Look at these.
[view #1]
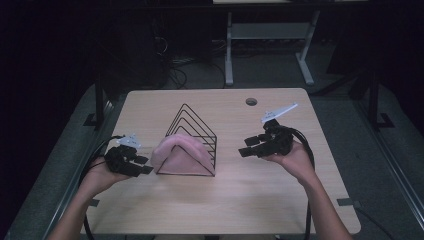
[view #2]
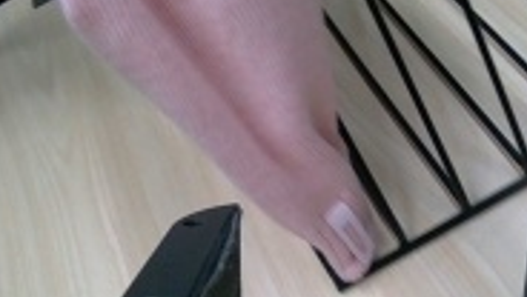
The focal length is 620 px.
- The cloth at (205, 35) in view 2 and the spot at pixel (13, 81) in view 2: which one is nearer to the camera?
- the cloth at (205, 35) in view 2
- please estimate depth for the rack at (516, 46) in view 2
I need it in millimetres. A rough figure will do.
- 303 mm
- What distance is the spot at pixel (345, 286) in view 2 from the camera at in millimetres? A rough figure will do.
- 263 mm
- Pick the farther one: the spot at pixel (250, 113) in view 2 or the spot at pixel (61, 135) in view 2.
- the spot at pixel (61, 135) in view 2
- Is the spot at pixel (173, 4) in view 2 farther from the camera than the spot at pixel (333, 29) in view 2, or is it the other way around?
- the spot at pixel (333, 29) in view 2
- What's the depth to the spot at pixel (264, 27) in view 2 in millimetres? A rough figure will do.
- 195 mm
